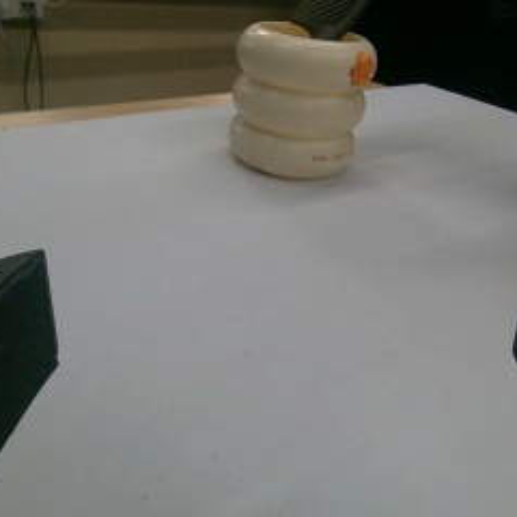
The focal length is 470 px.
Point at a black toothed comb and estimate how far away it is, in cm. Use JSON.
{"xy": [334, 24], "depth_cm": 34.2}
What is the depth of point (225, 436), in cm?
16.5
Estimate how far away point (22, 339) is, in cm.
8.2
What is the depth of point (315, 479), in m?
0.154
